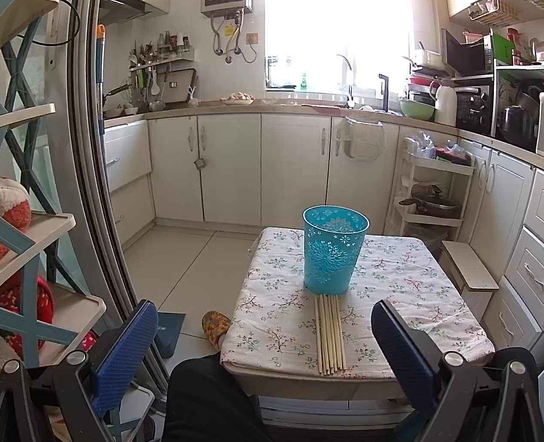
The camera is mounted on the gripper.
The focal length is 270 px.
Query: Is the floral-cloth desk seen at 416,292 nearer the camera than the chopsticks seen at 331,334, or is it the reverse?
Result: The chopsticks.
Query: Estimate the camera's range to the perforated turquoise plastic cup seen at 334,249. Give it in cm.
Result: 47.5 cm.
Query: Please tell me the depth of the spot at 395,130 as seen from the camera. Give it in cm.
Result: 123.0 cm.
Query: I'd like the distance from the camera to the spot at 132,64. Give it in cm.
Result: 159.6 cm.
